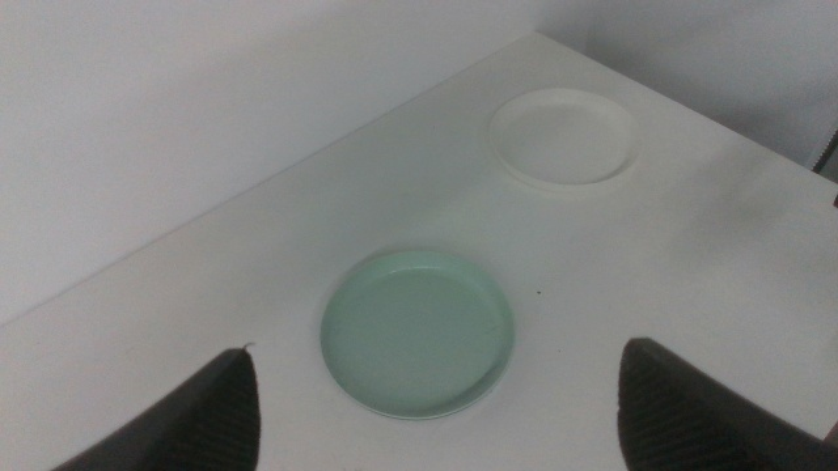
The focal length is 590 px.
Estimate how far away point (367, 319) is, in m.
0.593
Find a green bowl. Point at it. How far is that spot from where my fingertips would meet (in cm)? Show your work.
Where the fingertips would meet: at (444, 380), depth ≈ 11.9 cm
Green bowl: at (417, 331), depth ≈ 58.1 cm
Forward = object depth - fingertip depth = 58.1 - 11.9 = 46.2 cm
Right of the fingertips ≈ -1.2 cm
Down from the fingertips ≈ 6.3 cm
Total distance = √(forward² + right² + down²) = √(46.2² + (-1.2)² + 6.3²) = 46.6 cm
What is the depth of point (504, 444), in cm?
50.7
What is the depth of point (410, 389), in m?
0.542
